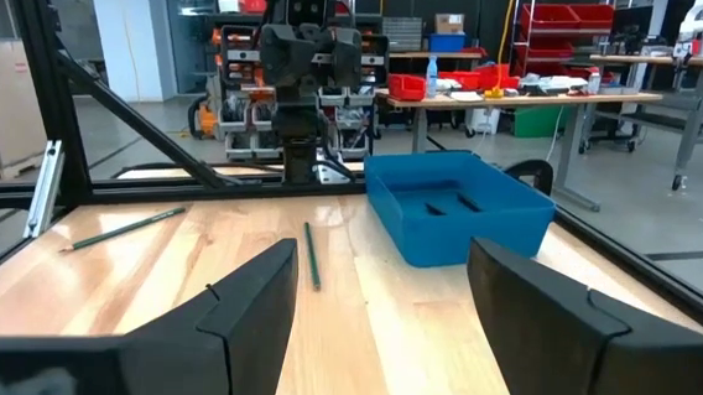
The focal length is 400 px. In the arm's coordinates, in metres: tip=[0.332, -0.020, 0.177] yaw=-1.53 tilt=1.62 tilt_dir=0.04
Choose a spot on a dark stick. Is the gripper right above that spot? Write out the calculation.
Dark stick: pixel (312, 254)
Where the gripper would land: below the image
Error right in the image ~ -0.051 m
Error up in the image ~ 0.341 m
Image right, in the arm's axes = (cos(yaw), sin(yaw)) = (cos(-1.53), sin(-1.53)) = (0.041, -0.999)
Image up, in the arm's axes = (-sin(yaw), cos(yaw)) = (0.999, 0.041)
Move = error right * image right + error up * image up = -0.051 * (0.041, -0.999) + 0.341 * (0.999, 0.041) = (0.339, 0.065) m
Goal = tip + move = (0.332, -0.020) + (0.339, 0.065) = (0.671, 0.045) m
Length of the move = sqrt(0.339**2 + 0.065**2) = 0.345 m
Lined up (within 0.02 m)? 0.345 >= 0.02, so no
